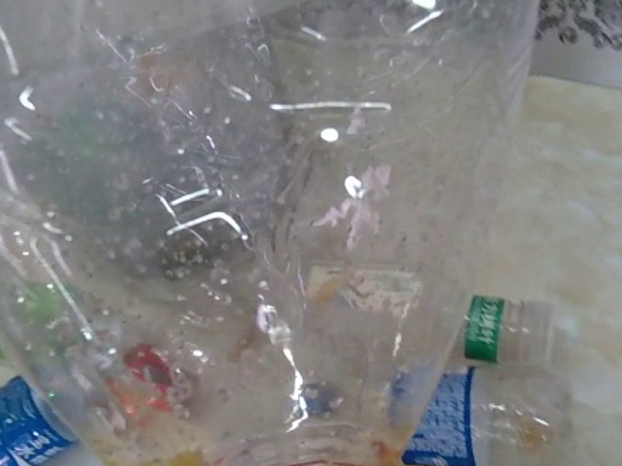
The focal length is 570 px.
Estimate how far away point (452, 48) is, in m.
0.254
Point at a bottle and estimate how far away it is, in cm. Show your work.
Pixel: (495, 419)
Edges: (427, 409), (570, 431)
Size in the image = √((570 − 427)² + (431 − 409)²) = 145 px
Physical size ≈ 7.1 cm
Depth = focal length × physical size ÷ size in the image = 570 × 7.1 ÷ 145 = 27.9 cm
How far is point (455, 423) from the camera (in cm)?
29.5
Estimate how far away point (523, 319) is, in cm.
32.4
